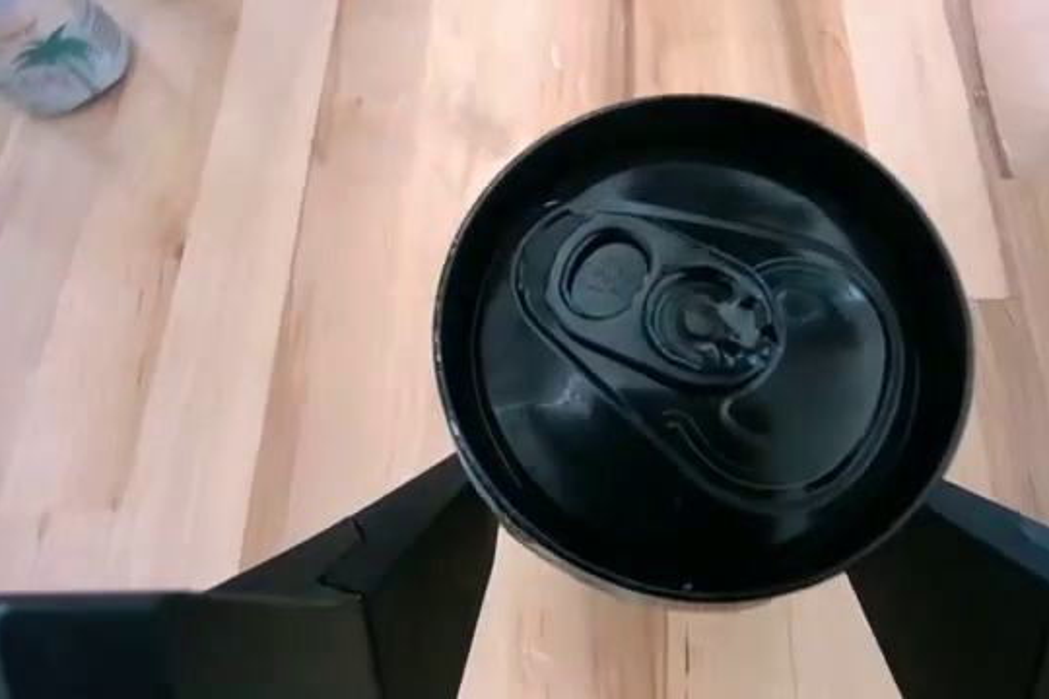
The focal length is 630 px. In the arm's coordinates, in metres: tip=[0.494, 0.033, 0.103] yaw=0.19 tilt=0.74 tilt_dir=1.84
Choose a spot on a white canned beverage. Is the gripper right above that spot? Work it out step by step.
White canned beverage: at (61, 41)
Spot straight below the gripper: (670, 460)
Gap right in the picture ≈ -0.240 m
Gap up in the picture ≈ 0.188 m
Picture right, in the arm's axes = (cos(yaw), sin(yaw)) = (cos(0.19), sin(0.19)) = (0.982, 0.189)
Picture up, in the arm's axes = (-sin(yaw), cos(yaw)) = (-0.189, 0.982)
Move = gap right * picture right + gap up * picture up = -0.240 * (0.982, 0.189) + 0.188 * (-0.189, 0.982) = (-0.271, 0.139) m
Goal = tip + move = (0.494, 0.033) + (-0.271, 0.139) = (0.223, 0.172) m
Length of the move = sqrt((-0.271)^2 + 0.139^2) = 0.305 m
Lined up (within 0.02 m)? 0.305 >= 0.02, so no
